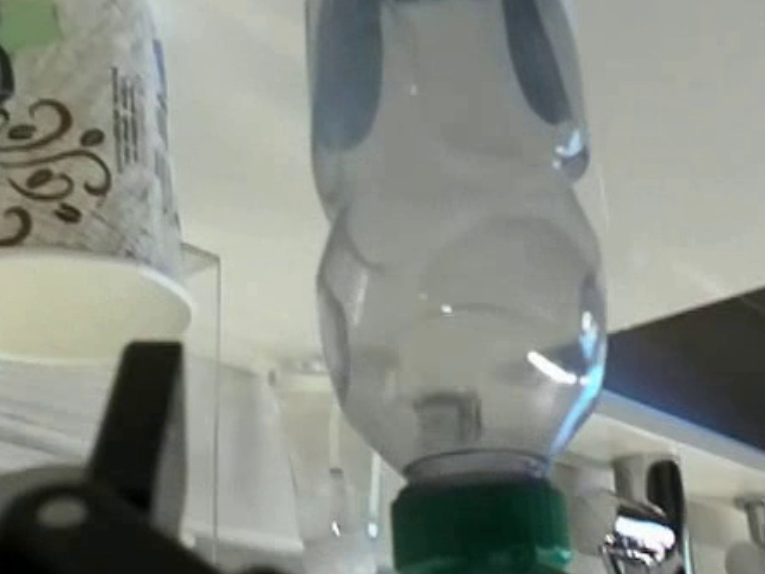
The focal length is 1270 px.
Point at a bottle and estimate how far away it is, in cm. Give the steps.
Pixel: (461, 293)
Endpoints: (312, 162), (588, 143)
Size in the image = √((588 - 312)² + (162 - 143)²) = 277 px
Real size ≈ 5.2 cm
Depth = focal length × real size / size in the image = 1270 × 5.2 / 277 = 23.8 cm
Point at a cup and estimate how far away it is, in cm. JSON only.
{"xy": [47, 272], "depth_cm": 36.1}
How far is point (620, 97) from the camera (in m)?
0.494
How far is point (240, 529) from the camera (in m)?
0.748
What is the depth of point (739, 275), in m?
0.653
